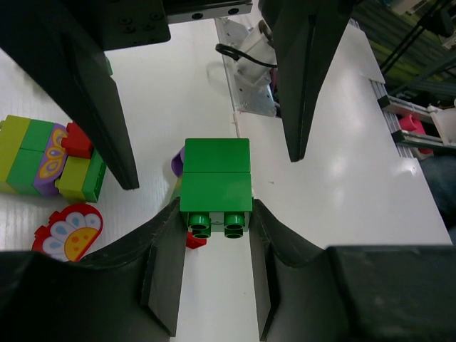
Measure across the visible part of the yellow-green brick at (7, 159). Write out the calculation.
Actual span ≈ 6.7 cm
Edge pixels: (1, 191), (16, 116)
Span in pixels = sqrt((16 - 1)^2 + (191 - 116)^2) = 76 px
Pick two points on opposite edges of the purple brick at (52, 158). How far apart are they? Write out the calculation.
Actual span ≈ 6.6 cm
Edge pixels: (44, 195), (60, 124)
Span in pixels = sqrt((60 - 44)^2 + (195 - 124)^2) = 73 px
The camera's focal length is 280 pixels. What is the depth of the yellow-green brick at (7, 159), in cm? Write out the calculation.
Depth = focal length * actual span / span in pixels = 280 * 6.7 / 76 = 24.7 cm
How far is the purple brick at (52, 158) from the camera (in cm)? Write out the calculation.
Depth = focal length * actual span / span in pixels = 280 * 6.6 / 73 = 25.3 cm
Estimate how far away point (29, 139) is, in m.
0.244
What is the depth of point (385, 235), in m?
0.546
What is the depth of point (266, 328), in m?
0.083
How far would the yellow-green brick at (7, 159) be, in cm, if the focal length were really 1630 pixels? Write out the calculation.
Depth = focal length * actual span / span in pixels = 1630 * 6.7 / 76 = 143.7 cm
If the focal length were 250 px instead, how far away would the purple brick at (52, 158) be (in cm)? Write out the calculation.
Depth = focal length * actual span / span in pixels = 250 * 6.6 / 73 = 22.6 cm
